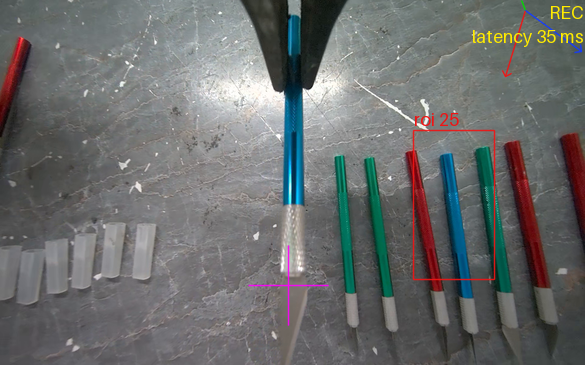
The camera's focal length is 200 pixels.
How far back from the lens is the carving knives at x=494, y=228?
14.1 cm
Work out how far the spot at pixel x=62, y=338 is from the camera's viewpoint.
16.7 cm
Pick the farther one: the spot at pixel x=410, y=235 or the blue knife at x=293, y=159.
the spot at pixel x=410, y=235
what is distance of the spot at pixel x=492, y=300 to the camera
14.1 cm
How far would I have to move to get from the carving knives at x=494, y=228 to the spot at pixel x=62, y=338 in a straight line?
34.0 cm
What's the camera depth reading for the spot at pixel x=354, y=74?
17.0 cm
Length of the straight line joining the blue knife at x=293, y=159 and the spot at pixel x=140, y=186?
16.3 cm
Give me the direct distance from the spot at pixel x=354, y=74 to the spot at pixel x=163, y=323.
24.2 cm
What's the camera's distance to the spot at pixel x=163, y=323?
16.0 cm
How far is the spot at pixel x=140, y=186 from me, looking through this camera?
17.6 cm
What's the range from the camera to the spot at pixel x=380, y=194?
15.7 cm
